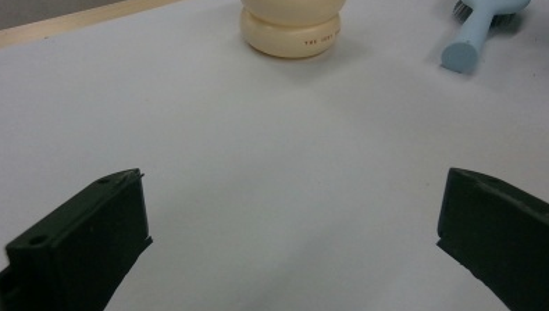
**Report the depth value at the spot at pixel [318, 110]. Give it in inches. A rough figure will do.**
I'd say 10 in.

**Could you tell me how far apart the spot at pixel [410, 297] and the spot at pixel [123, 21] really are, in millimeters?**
386 mm

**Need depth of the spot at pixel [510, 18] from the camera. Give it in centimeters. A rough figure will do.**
I'd say 38 cm.

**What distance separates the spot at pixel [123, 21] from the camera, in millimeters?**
Depth: 345 mm.

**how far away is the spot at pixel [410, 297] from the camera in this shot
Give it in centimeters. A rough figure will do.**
Looks like 16 cm.

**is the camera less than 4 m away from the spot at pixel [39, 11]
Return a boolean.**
True

